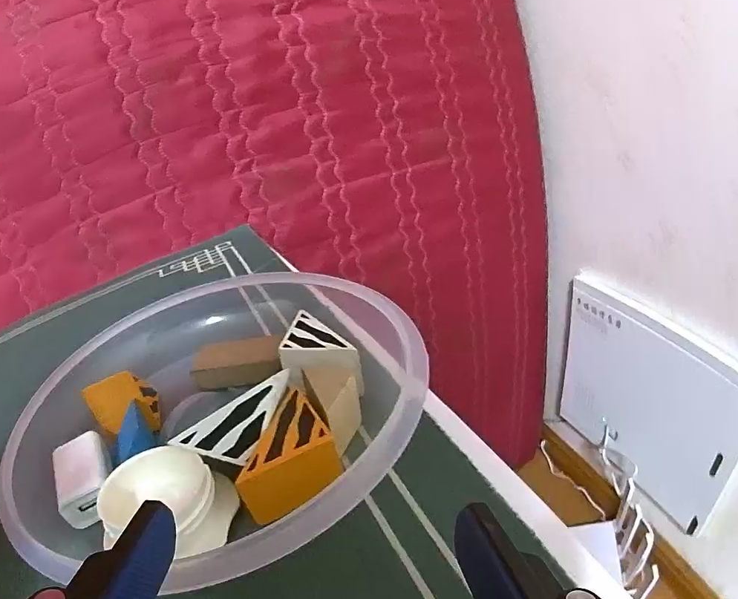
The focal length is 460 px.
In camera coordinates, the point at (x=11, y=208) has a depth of four hundred seven millimetres.
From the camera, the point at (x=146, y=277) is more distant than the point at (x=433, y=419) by two hundred forty-three millimetres.
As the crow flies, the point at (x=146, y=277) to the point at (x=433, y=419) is three hundred seventy-two millimetres.
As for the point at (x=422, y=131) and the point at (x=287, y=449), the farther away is the point at (x=422, y=131).
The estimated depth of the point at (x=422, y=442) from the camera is one hundred ninety-seven millimetres.
